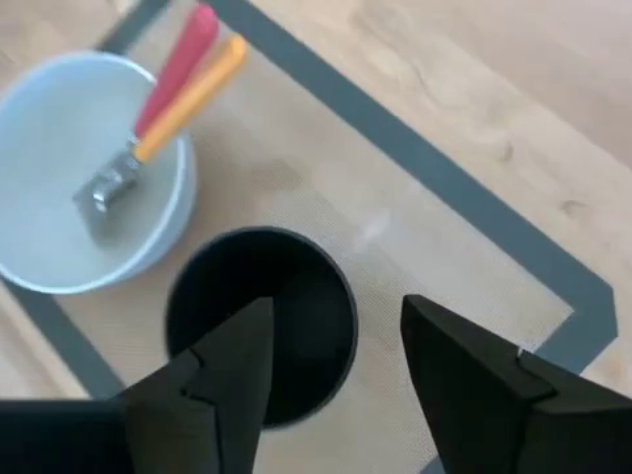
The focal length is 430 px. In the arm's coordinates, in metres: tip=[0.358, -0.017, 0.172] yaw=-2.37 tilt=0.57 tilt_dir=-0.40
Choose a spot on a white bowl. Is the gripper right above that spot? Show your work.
White bowl: pixel (58, 124)
Where the gripper would land: (377, 310)
Offset right in the image ≈ -0.206 m
Offset up in the image ≈ 0.124 m
Image right, in the arm's axes = (cos(yaw), sin(yaw)) = (cos(-2.37), sin(-2.37)) = (-0.717, -0.697)
Image up, in the arm's axes = (-sin(yaw), cos(yaw)) = (0.697, -0.717)
Move = offset right × image right + offset up × image up = -0.206 × (-0.717, -0.697) + 0.124 × (0.697, -0.717) = (0.234, 0.055) m
Target = tip + move = (0.358, -0.017) + (0.234, 0.055) = (0.592, 0.038) m
Distance to move = √(0.234² + 0.055²) = 0.240 m
Lined up (within 0.02 m)? 0.240 ≥ 0.02, so no
